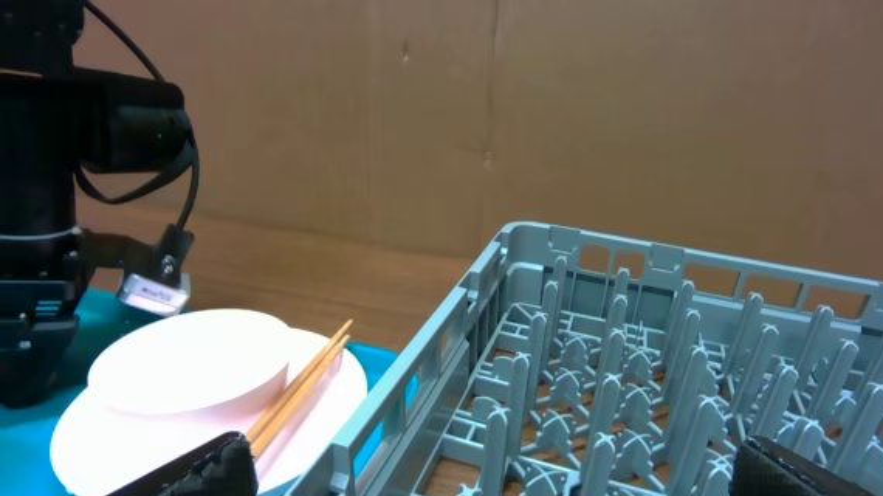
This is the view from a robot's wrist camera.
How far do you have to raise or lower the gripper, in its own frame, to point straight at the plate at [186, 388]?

Down: 0.115 meters.

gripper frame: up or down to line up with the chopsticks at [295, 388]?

Down.

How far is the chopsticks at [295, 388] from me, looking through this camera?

~0.339 meters.

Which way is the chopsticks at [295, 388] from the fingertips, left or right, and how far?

Left: 0.134 meters.

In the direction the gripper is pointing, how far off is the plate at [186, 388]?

~0.173 meters.

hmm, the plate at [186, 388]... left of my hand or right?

Left.

